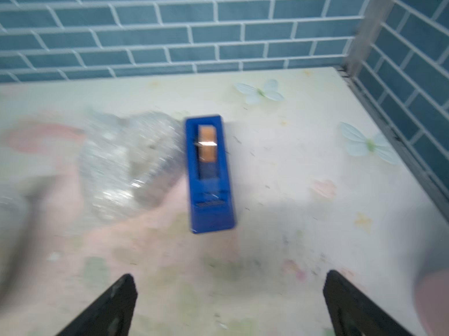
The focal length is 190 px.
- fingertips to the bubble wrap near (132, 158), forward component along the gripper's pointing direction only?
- 172mm
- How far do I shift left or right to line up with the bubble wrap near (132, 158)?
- Left by 121mm
